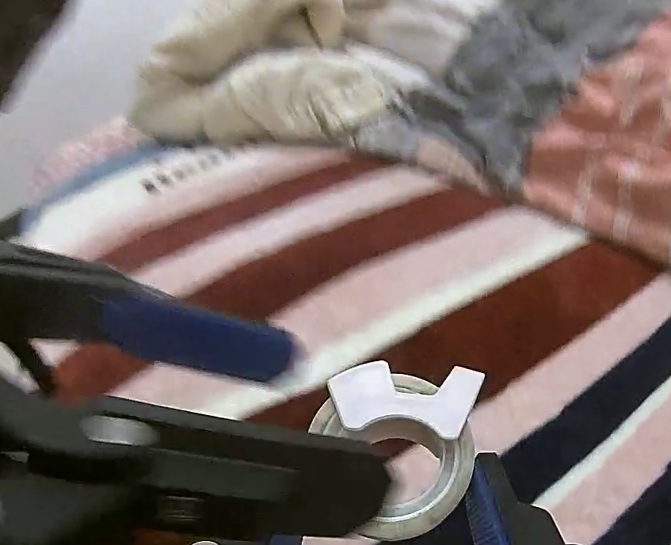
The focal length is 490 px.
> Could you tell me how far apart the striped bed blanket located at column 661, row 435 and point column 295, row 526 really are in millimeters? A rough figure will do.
about 259 mm
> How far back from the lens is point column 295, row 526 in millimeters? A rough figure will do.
about 60 mm
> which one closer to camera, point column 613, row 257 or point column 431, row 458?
point column 431, row 458
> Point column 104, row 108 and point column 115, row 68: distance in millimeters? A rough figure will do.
about 167 mm
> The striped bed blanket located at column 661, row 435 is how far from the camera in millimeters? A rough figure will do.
about 224 mm
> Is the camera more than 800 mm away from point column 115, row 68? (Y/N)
Y
